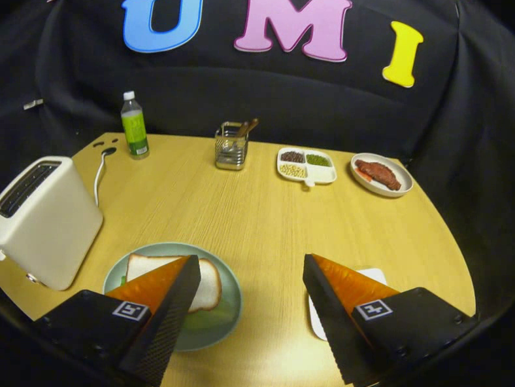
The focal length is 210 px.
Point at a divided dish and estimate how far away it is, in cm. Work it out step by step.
Position in the image: (308, 165)
Edge pixels: (276, 163), (336, 172)
Size in the image = √((336 − 276)² + (172 − 163)²) = 61 px
Physical size ≈ 16.4 cm
Depth = focal length × physical size ÷ size in the image = 210 × 16.4 ÷ 61 = 56.5 cm
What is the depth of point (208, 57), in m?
0.571
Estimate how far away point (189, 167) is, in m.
0.556
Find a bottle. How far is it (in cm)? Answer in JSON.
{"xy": [134, 126], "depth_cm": 51.7}
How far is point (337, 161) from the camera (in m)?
0.631
